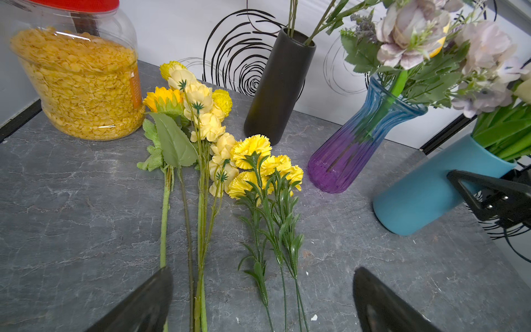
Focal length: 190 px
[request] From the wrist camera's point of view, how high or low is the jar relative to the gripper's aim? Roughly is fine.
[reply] For the arm to point straight at the jar, its up/down shift in the gripper's own frame is 113 mm up.
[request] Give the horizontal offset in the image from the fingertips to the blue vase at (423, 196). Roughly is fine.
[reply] Seen from the wrist camera, the blue vase at (423, 196) is offset from the fingertips by 303 mm to the right.
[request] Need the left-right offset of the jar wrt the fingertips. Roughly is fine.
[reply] The lateral shift required before the jaws line up with the jar is 236 mm to the left.
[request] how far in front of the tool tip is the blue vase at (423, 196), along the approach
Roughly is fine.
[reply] Only counting the approach direction, the blue vase at (423, 196) is forward of the fingertip plane by 229 mm.
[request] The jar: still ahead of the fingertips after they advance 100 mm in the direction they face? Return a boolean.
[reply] true
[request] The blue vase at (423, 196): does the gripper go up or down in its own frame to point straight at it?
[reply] To aim directly at the blue vase at (423, 196), the end effector must shift, in its own frame, down.
